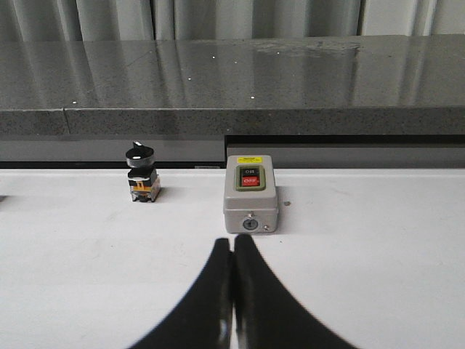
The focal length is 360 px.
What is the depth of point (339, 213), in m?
0.429
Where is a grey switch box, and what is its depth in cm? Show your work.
Position in the image: (251, 196)
Edges: (225, 194), (276, 193)
Span in pixels = √((276 − 225)² + (194 − 193)²) = 51 px
Physical span ≈ 5.5 cm
Depth = focal length × physical span / span in pixels = 360 × 5.5 / 51 = 38.8 cm
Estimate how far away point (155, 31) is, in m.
1.042
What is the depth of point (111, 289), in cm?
33.6
